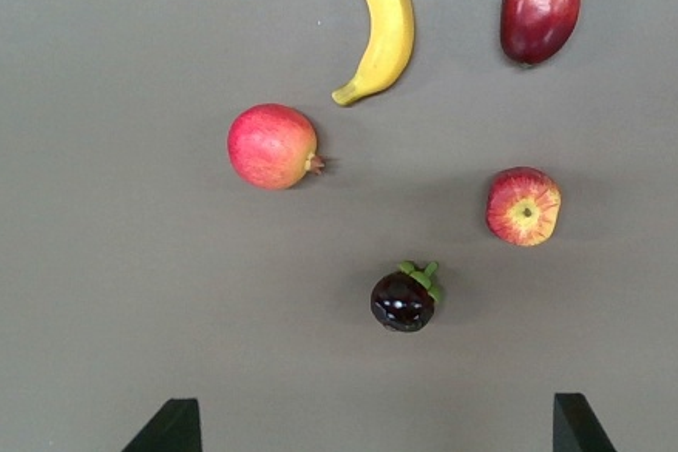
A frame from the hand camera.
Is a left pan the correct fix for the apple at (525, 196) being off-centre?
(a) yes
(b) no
b

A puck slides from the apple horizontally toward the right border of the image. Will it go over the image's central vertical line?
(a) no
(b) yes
a

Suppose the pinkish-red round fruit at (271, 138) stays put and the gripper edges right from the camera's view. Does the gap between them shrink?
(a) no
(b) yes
a

